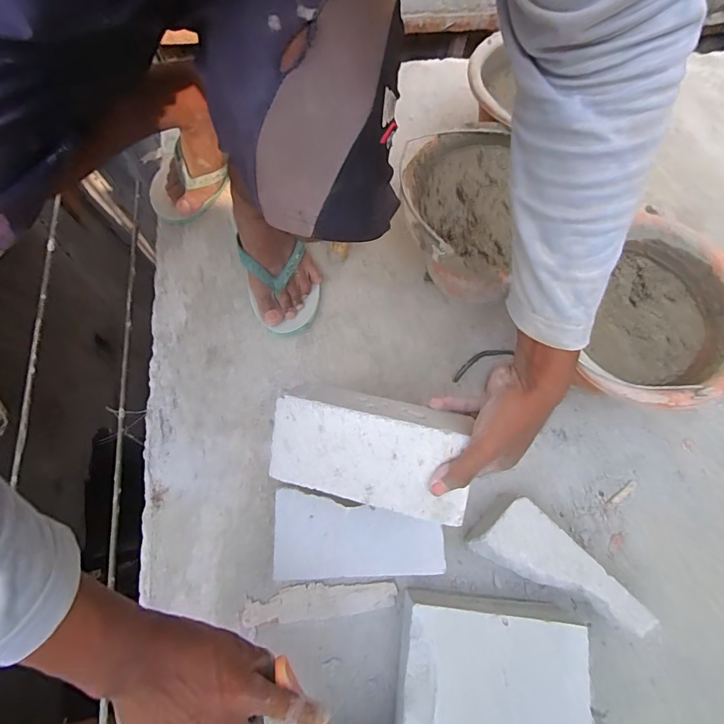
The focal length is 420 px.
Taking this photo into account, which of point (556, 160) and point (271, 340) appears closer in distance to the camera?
point (556, 160)

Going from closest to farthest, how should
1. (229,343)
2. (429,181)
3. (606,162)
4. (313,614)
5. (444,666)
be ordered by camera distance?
(606,162)
(444,666)
(313,614)
(429,181)
(229,343)

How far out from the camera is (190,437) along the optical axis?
0.592 metres

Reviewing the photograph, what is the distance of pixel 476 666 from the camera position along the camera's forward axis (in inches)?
17.75

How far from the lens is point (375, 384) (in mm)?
619

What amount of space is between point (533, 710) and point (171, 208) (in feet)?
2.736

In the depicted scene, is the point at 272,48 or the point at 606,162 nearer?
the point at 272,48

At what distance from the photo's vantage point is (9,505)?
0.262 m

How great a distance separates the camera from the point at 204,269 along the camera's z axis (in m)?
0.680

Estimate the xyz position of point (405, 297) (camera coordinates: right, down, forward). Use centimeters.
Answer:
(7.1, -10.4, 67.3)

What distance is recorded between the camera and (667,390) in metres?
0.474

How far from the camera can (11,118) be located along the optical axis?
0.391 meters

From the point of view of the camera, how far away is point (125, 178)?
7.471 ft

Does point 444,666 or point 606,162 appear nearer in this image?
point 606,162

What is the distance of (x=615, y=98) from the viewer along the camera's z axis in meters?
0.248

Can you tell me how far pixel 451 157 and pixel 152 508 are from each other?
63.7 cm

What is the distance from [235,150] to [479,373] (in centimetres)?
47.2

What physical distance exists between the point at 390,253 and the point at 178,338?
0.365 m

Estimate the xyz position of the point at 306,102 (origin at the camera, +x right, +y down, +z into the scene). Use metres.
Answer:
(-0.031, -0.144, 0.231)

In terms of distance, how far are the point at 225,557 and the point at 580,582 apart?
1.433ft

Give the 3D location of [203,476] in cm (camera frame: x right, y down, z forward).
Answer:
(-22.0, 15.9, 57.6)

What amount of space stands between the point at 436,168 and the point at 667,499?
56.7 cm

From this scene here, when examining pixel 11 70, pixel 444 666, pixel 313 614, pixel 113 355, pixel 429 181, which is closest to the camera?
pixel 11 70
